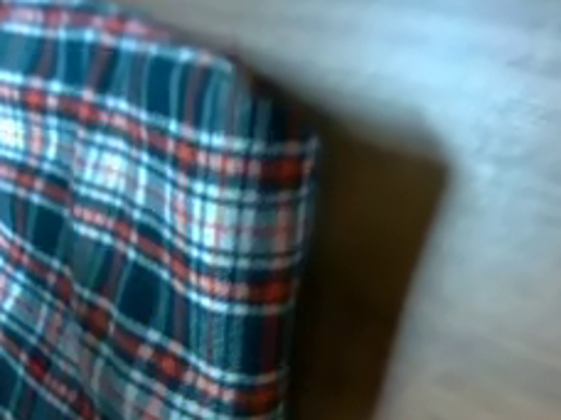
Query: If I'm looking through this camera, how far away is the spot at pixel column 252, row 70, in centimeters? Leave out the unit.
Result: 31.8
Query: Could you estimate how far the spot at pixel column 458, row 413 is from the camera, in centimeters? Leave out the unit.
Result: 24.5
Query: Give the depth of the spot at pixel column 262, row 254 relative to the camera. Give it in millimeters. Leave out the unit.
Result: 241
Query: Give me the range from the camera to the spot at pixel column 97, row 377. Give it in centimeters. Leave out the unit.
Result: 29.3
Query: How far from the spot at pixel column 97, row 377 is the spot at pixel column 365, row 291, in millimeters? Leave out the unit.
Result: 104
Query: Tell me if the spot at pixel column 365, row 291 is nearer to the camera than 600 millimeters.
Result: yes
